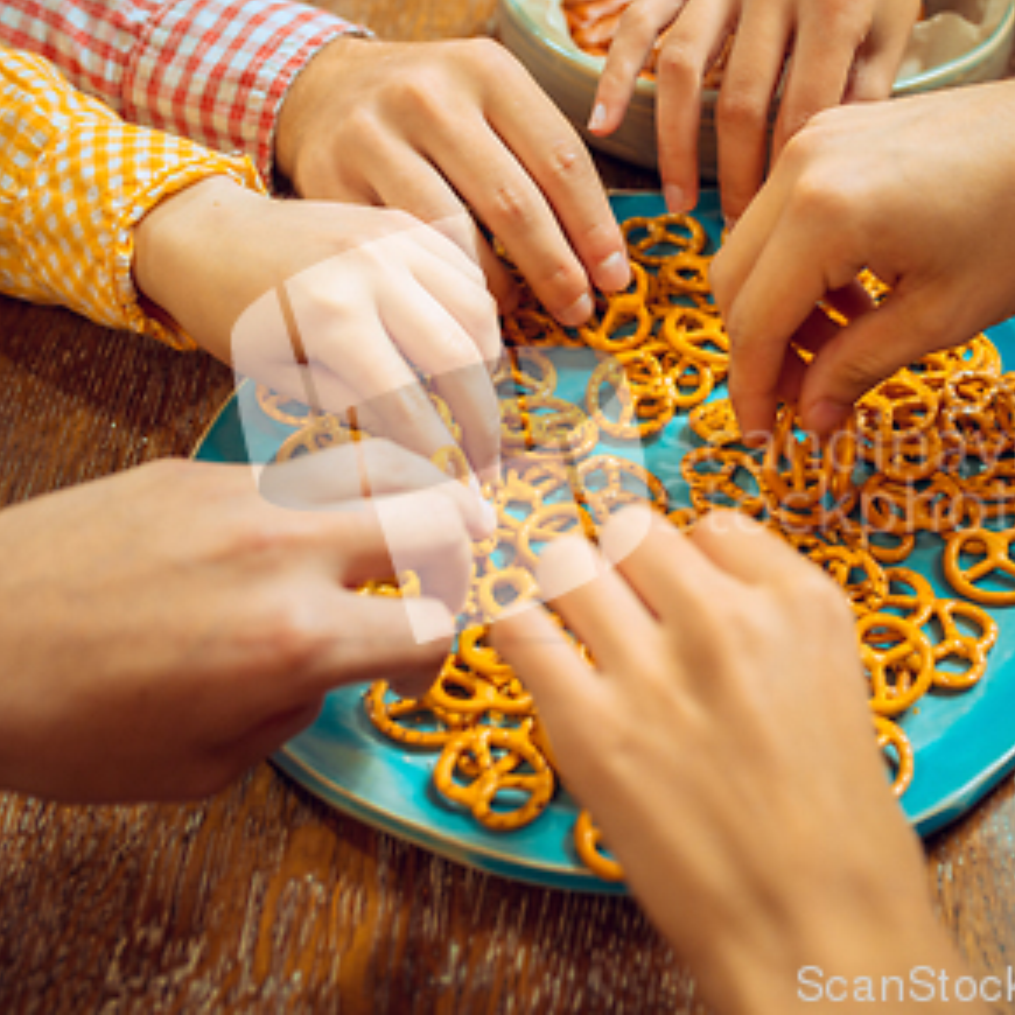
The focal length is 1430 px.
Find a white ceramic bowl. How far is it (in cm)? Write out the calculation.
Pixel: (642, 110)
Edges: (498, 26), (1002, 75)
Size in pixels = sqrt((1002 - 498)^2 + (75 - 26)^2) = 506 px
True size: about 20.7 cm
Distance = focal length * true size / size in pixels = 1430 * 20.7 / 506 = 58.5 cm
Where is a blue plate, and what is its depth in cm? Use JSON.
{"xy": [932, 726], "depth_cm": 41.9}
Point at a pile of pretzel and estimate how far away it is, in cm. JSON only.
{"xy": [792, 481], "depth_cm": 48.0}
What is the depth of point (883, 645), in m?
0.442
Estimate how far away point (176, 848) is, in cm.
39.2
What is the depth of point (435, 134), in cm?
50.7
